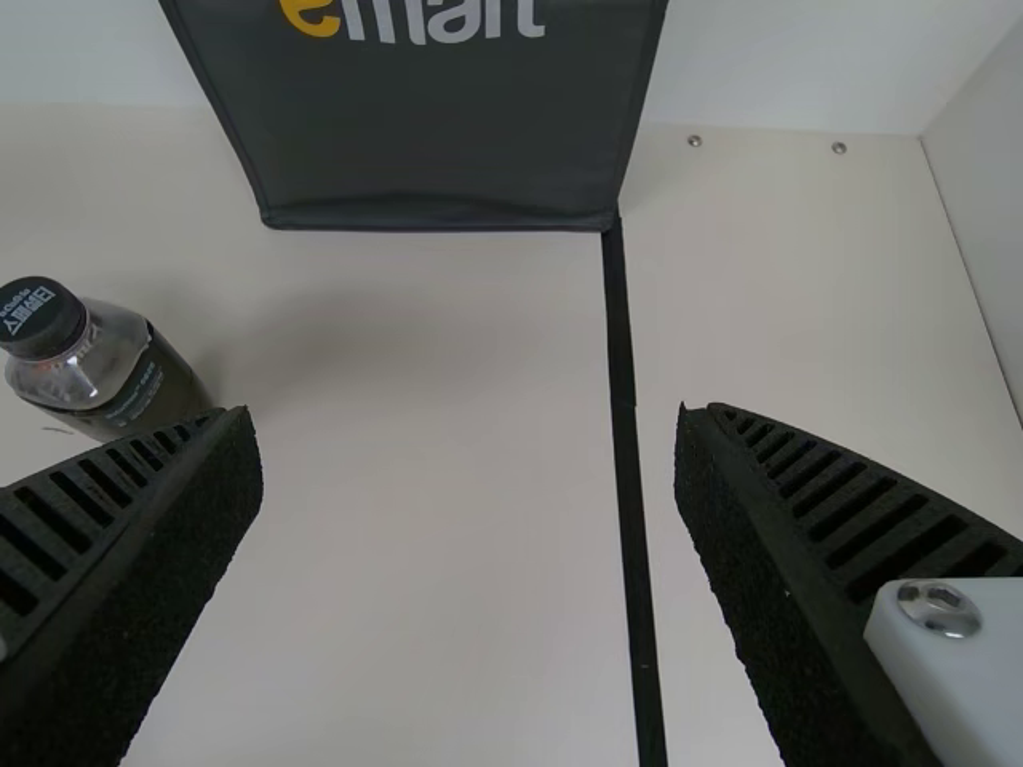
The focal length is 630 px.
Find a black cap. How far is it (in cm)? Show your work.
Location: (40, 312)
Endpoints: (43, 278), (43, 358)
Span in pixels = 358 − 278 = 80 px
Physical span ≈ 4.0 cm
Depth = focal length × physical span ÷ span in pixels = 630 × 4.0 ÷ 80 = 31.5 cm
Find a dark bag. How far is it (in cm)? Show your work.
Location: (371, 112)
Endpoints: (219, 115), (638, 115)
Span in pixels = 638 − 219 = 419 px
Physical span ≈ 28.8 cm
Depth = focal length × physical span ÷ span in pixels = 630 × 28.8 ÷ 419 = 43.3 cm
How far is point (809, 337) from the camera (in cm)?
50.6
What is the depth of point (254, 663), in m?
0.39
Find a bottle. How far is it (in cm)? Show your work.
Location: (90, 360)
Endpoints: (65, 423), (126, 308)
Span in pixels = √((126 − 65)² + (423 − 308)²) = 130 px
Physical span ≈ 7.0 cm
Depth = focal length × physical span ÷ span in pixels = 630 × 7.0 ÷ 130 = 33.9 cm
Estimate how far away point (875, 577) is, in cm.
7.2
